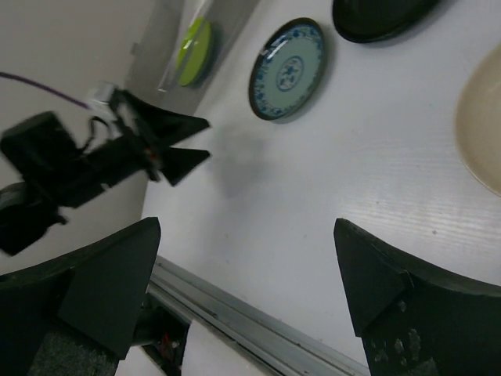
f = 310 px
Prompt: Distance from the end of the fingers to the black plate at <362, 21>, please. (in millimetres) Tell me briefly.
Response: The distance from the fingertips to the black plate at <362, 21> is 325 mm.

